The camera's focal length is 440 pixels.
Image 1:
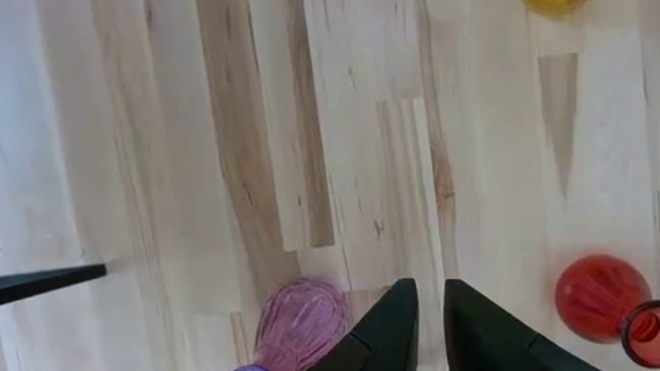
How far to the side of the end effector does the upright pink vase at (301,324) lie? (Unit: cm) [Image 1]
left: 8.9cm
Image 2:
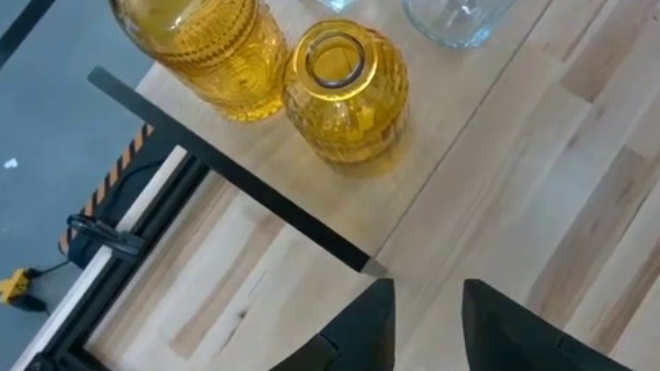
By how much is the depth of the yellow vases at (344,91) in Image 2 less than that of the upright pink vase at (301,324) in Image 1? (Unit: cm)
18.7cm
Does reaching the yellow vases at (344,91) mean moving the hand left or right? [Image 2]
left
